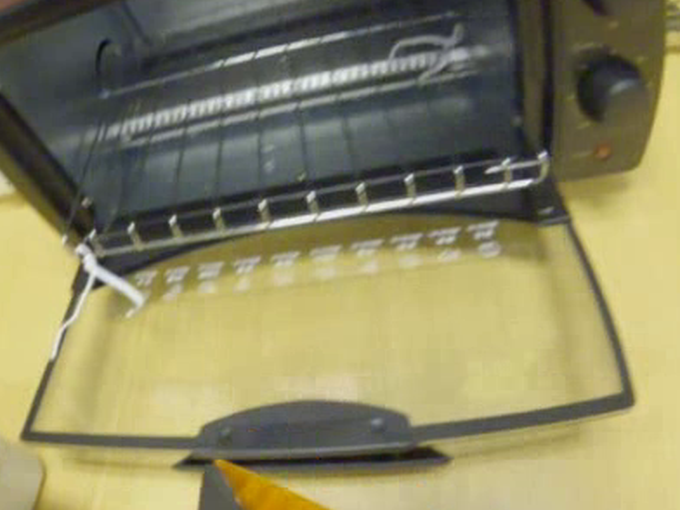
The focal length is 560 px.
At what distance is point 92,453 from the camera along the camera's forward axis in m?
0.25

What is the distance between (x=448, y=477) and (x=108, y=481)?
166mm

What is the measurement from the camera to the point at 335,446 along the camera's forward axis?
0.22 m

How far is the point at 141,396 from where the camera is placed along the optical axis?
27.2 centimetres

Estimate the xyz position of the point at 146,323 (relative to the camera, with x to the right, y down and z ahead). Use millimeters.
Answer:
(-110, 46, 306)

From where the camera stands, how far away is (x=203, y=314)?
0.995ft

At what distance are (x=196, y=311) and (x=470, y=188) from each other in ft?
0.55

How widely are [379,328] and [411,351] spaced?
0.074ft

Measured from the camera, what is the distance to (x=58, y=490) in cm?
24.0

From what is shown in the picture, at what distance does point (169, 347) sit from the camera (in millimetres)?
290

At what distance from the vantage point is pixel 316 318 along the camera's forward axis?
287 mm

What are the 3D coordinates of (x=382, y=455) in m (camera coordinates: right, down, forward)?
(0.027, 0.099, 0.238)

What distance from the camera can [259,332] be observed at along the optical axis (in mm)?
288

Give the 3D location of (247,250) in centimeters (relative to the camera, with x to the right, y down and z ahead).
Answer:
(-5.6, -0.3, 33.2)

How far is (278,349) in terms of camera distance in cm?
27.8

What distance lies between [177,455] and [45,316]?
0.16m

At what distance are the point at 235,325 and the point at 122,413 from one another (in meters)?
0.08

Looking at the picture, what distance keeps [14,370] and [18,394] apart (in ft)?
0.07
